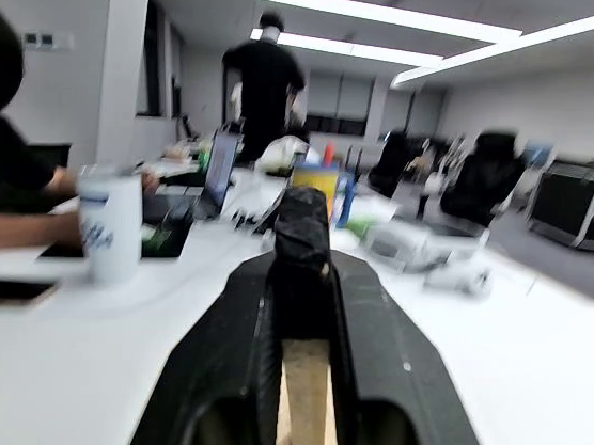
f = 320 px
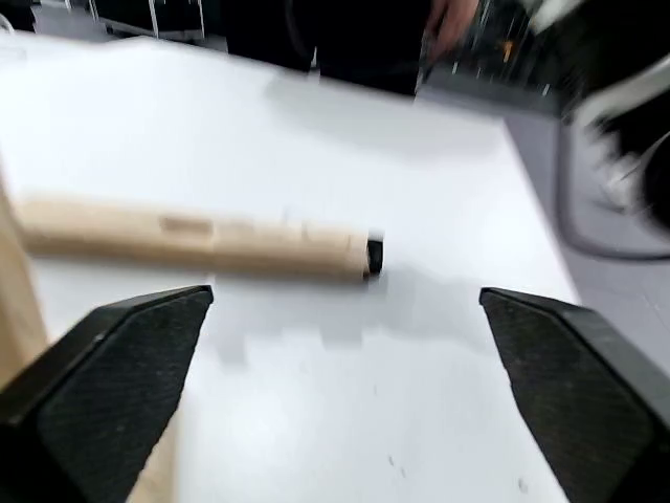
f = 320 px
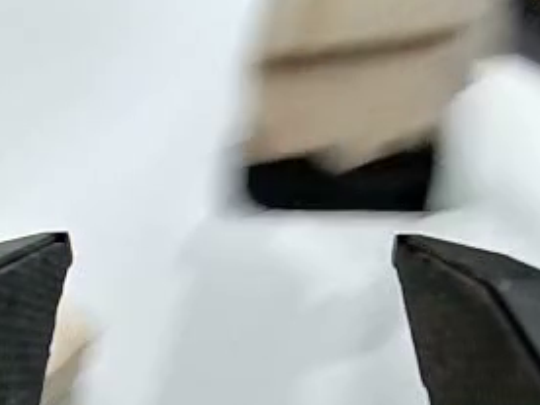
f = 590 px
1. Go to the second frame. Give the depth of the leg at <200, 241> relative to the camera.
Close to 20.0 centimetres.
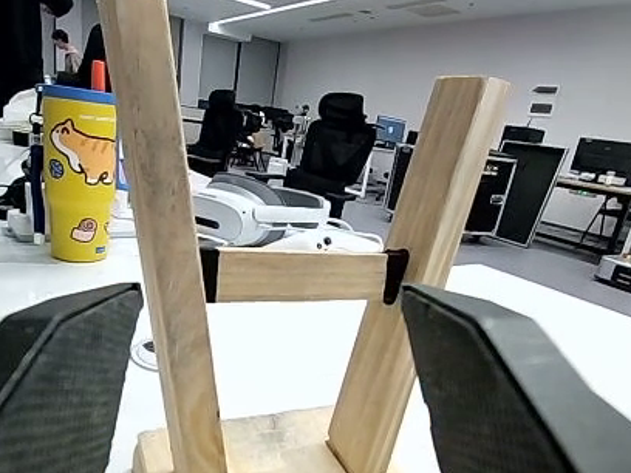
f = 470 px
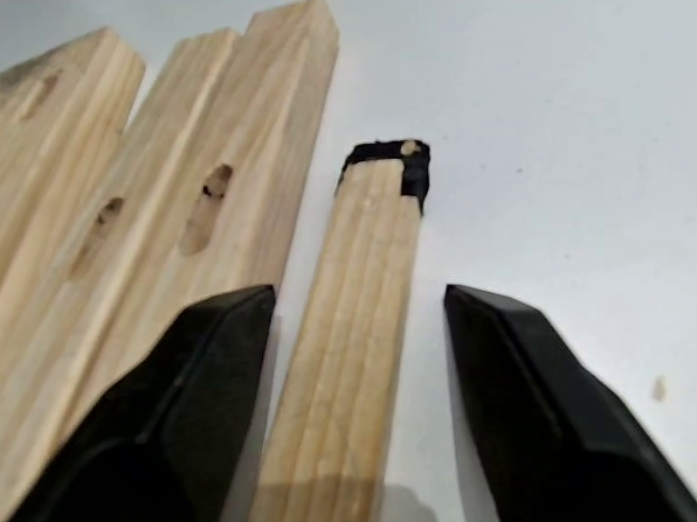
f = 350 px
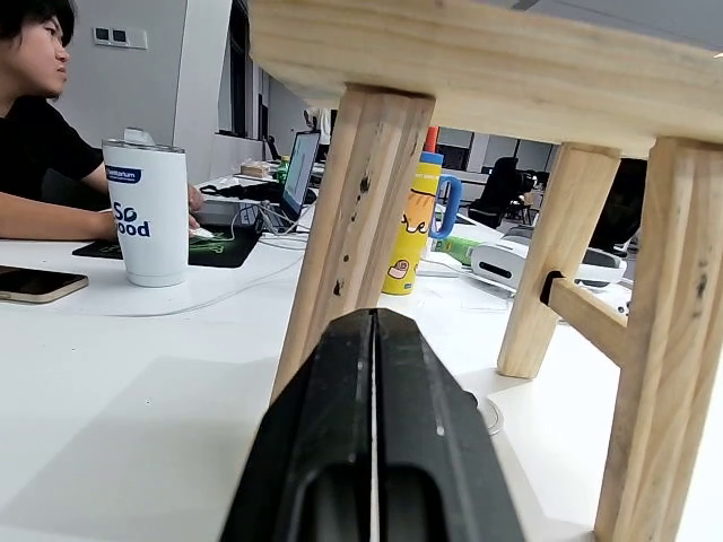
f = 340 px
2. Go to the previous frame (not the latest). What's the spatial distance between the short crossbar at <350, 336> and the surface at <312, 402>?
About 1.8 centimetres.
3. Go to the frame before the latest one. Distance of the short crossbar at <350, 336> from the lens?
Its depth is about 8.9 centimetres.
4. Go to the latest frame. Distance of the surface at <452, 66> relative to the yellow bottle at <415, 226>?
Roughly 38.6 centimetres in a straight line.
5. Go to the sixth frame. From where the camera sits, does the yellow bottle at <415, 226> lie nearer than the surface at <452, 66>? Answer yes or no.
No.
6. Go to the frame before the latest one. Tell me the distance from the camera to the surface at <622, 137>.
I'd estimate 10.8 centimetres.
